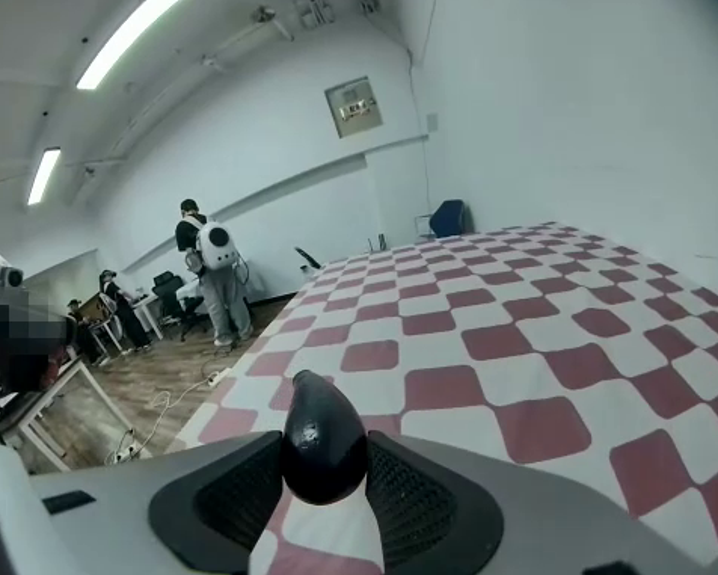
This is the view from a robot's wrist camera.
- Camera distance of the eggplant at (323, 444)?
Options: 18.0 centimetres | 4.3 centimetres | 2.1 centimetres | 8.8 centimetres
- 8.8 centimetres
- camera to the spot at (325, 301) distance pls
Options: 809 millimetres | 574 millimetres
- 574 millimetres
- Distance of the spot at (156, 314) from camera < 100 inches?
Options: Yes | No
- No
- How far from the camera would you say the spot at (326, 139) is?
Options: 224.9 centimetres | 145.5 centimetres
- 224.9 centimetres
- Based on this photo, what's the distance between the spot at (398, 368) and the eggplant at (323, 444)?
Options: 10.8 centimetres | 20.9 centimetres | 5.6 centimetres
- 20.9 centimetres
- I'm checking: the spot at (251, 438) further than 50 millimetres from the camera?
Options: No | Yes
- Yes
